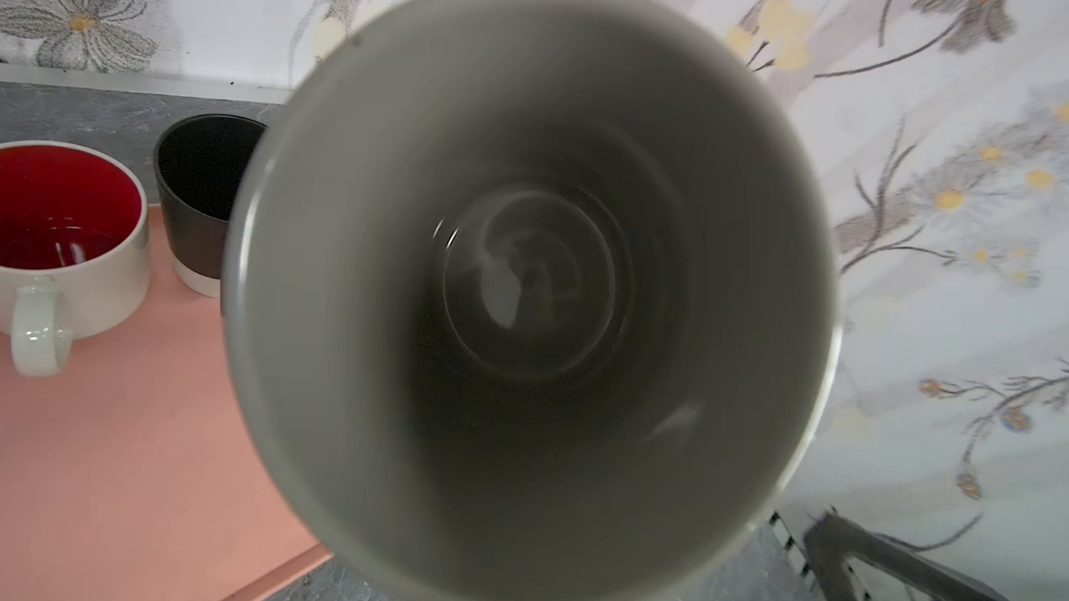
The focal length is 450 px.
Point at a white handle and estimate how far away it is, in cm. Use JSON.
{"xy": [40, 335], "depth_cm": 22.5}
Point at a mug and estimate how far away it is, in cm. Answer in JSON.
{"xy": [36, 212], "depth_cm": 27.5}
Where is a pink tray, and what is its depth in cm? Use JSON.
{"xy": [76, 522], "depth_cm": 23.9}
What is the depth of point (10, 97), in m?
0.338
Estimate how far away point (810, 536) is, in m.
0.165
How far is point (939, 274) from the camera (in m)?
0.467
